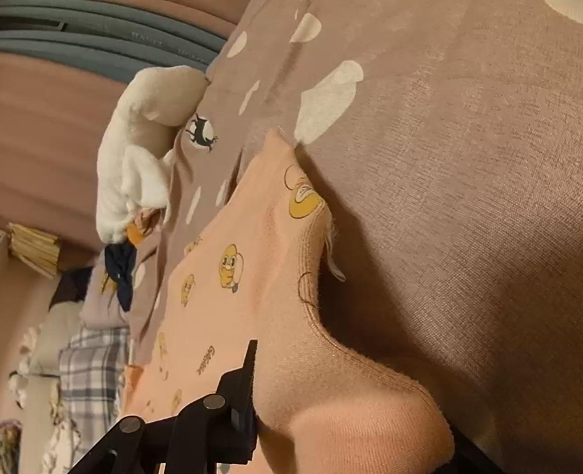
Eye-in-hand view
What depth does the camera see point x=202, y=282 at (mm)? It's about 174 mm away.
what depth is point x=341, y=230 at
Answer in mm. I'd estimate 105 mm.
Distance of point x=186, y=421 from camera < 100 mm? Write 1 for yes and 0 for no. 1
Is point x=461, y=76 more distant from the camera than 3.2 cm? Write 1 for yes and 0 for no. 1
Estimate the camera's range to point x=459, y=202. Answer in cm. It's about 6.7 cm away.
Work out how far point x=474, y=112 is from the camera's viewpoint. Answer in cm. It's 6.9 cm away.
